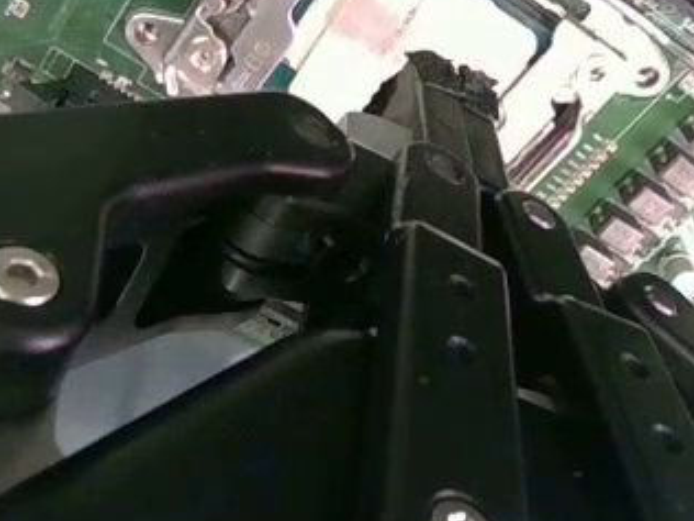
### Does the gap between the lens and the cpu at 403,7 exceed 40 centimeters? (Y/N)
N.

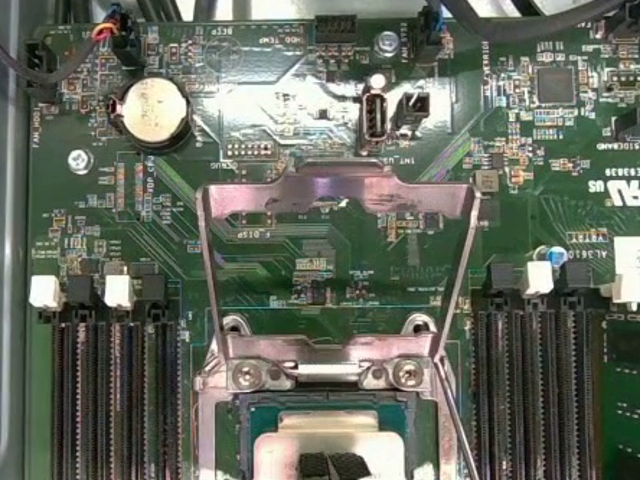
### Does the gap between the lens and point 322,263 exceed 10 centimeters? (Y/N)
Y.

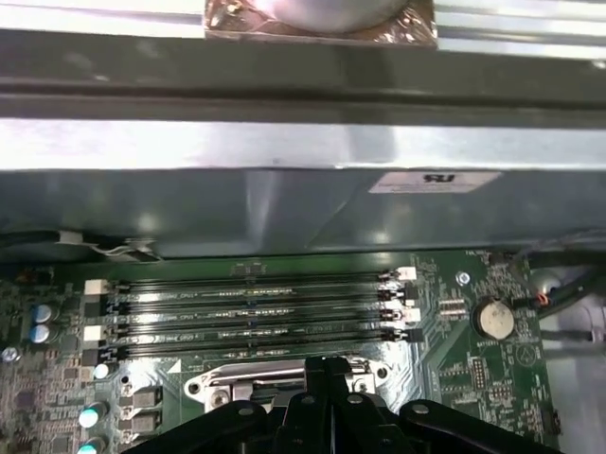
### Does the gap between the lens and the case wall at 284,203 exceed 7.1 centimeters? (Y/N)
Y.

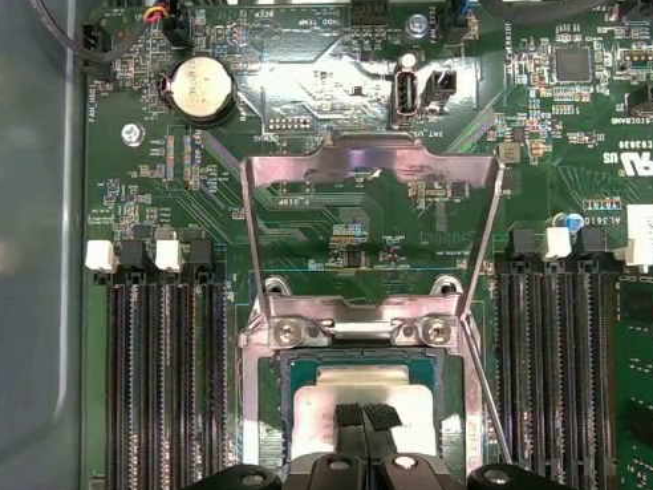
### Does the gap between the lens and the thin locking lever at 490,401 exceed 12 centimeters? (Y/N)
Y.

